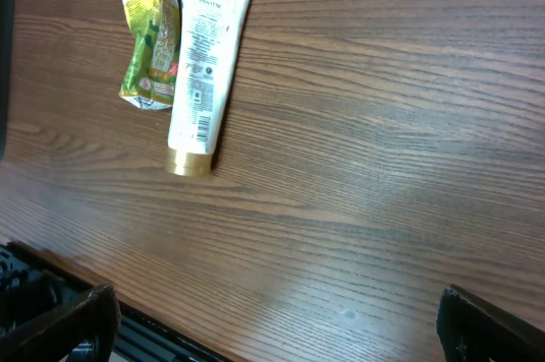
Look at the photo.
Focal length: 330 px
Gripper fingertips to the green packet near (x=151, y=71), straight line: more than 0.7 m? nope
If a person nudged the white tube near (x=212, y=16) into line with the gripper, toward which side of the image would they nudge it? right
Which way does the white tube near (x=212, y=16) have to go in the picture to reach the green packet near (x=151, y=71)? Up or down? down
